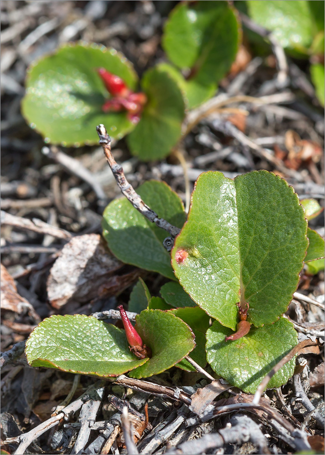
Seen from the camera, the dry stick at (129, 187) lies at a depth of 7.9 cm.
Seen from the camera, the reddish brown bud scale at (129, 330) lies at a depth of 7.3 cm.
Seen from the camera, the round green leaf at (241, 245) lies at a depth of 7.5 cm.
